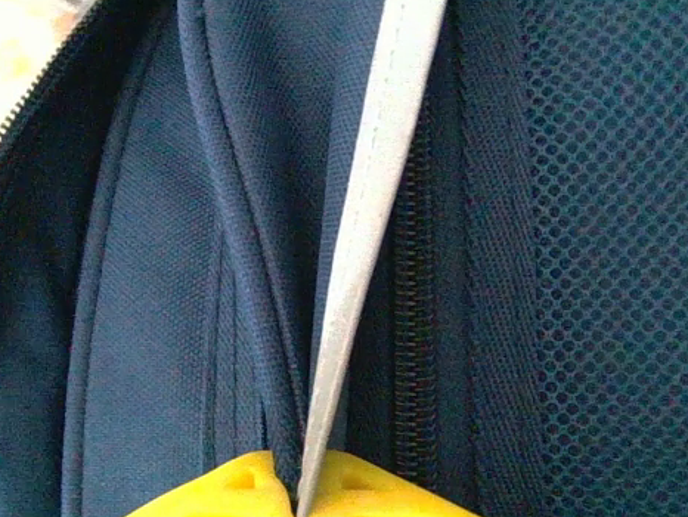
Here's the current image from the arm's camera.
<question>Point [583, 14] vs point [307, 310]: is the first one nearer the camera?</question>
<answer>No.</answer>
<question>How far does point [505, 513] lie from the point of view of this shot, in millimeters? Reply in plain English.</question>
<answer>About 101 mm from the camera.</answer>
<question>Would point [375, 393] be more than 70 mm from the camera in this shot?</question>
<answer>Yes.</answer>
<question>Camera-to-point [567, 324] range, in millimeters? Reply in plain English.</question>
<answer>Point [567, 324] sits about 107 mm away.</answer>
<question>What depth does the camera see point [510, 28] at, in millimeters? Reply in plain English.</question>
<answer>Depth: 116 mm.</answer>
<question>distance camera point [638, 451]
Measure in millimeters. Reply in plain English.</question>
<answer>101 mm.</answer>
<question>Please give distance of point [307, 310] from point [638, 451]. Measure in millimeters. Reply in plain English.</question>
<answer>The distance is about 63 mm.</answer>
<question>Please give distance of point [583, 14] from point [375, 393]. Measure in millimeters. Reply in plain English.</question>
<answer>I'd say 82 mm.</answer>
